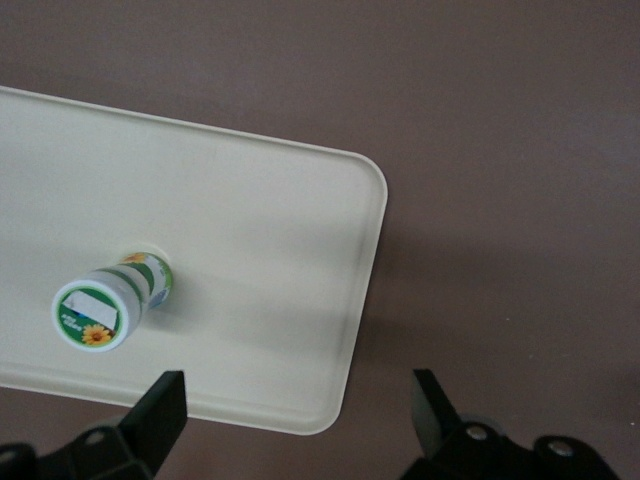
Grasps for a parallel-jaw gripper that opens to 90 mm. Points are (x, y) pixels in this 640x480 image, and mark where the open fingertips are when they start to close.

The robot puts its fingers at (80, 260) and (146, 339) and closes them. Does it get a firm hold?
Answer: Yes

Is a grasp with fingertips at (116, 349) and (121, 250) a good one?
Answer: Yes

